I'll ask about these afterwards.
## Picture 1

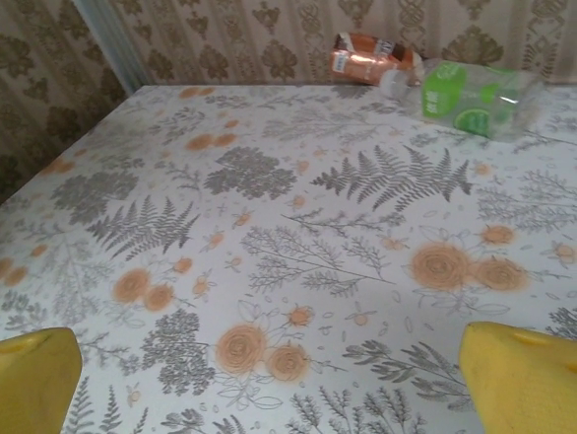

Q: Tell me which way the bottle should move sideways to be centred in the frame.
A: Left.
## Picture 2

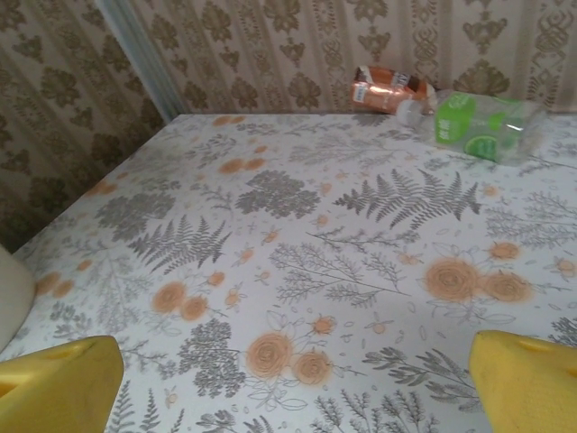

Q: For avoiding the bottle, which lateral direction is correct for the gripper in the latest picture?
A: Left.
